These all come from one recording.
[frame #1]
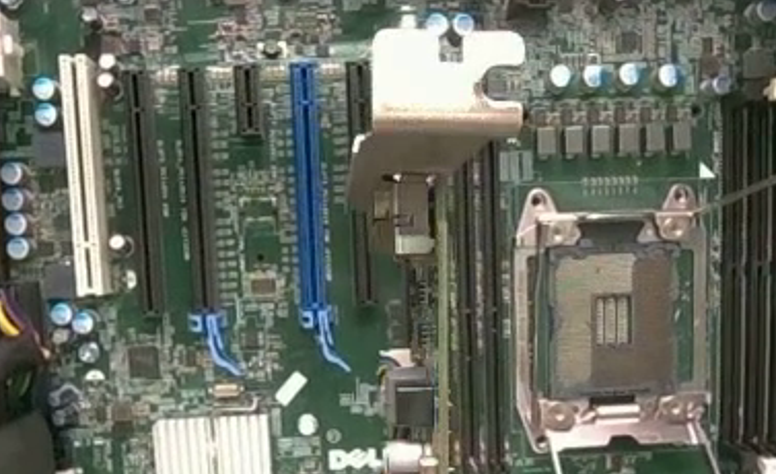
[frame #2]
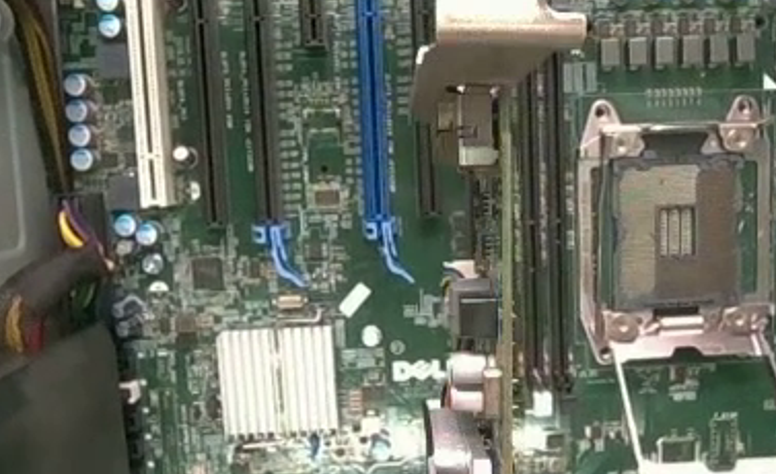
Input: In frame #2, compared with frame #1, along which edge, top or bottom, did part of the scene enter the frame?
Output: bottom
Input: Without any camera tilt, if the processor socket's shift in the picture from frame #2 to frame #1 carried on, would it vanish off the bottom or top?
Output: bottom
